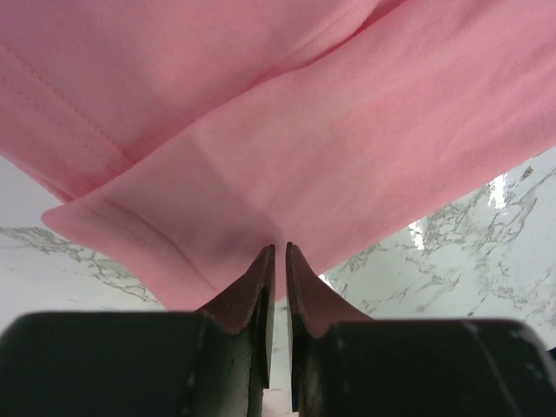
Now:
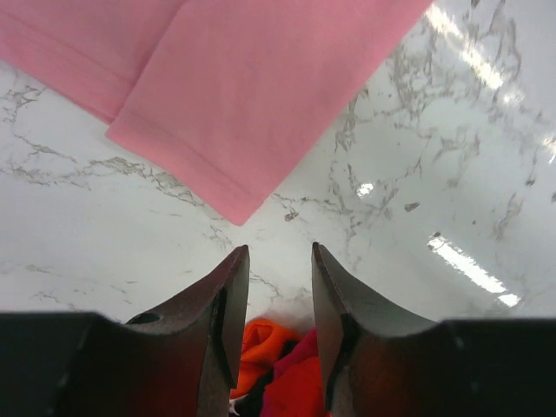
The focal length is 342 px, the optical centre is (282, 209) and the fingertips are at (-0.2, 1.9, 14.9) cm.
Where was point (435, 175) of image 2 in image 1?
[411, 302]
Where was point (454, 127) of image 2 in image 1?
[448, 267]
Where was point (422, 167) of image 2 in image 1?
[406, 294]
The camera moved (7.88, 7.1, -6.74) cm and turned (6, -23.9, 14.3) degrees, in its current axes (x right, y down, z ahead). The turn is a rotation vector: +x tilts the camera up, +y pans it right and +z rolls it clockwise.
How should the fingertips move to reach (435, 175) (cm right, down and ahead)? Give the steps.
Same point in image 1: (411, 302)
Lens distortion: small
Without the rotation = (411, 302) rotated by (-6, 23.9, -14.3) degrees = (664, 310)
Parallax in x = 664 - 435 = 229 px
Pixels from centre = 664 - 282 = 382 px
Depth = (focal length * move right - pixels from centre * move ahead) / parallax = (342 * 7.88 - 382 * (-6.74)) / 229 = (2694.96 - (-2574.68)) / 229 = 5269.64 / 229 = 23.0 cm
Right of the camera = (x - centre x) * depth / focal length = (435 - 282) * 23.0 / 342 = 10.3 cm
Down from the camera = (y - centre y) * depth / focal length = (175 - 209) * 23.0 / 342 = -2.3 cm
From the fingertips = (right, down, depth) - fingertips = (10.3, -2.3, 23.0) - (-0.2, 1.9, 14.9) = (10.5, -4.2, 8.1) cm
Between the fingers? no
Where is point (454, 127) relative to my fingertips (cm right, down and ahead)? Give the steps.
Same point in image 1: (448, 267)
Lens distortion: small
Without the rotation = (448, 267) rotated by (-6, 23.9, -14.3) degrees = (714, 251)
Parallax in x = 714 - 454 = 260 px
Pixels from centre = 714 - 282 = 432 px
Depth = (focal length * move right - pixels from centre * move ahead) / parallax = (342 * 7.88 - 432 * (-6.74)) / 260 = (2694.96 - (-2911.68)) / 260 = 5606.64 / 260 = 21.6 cm
Right of the camera = (x - centre x) * depth / focal length = (454 - 282) * 21.6 / 342 = 10.9 cm
Down from the camera = (y - centre y) * depth / focal length = (127 - 209) * 21.6 / 342 = -5.2 cm
From the fingertips = (right, down, depth) - fingertips = (10.9, -5.2, 21.6) - (-0.2, 1.9, 14.9) = (11.1, -7.1, 6.7) cm
Between the fingers? no
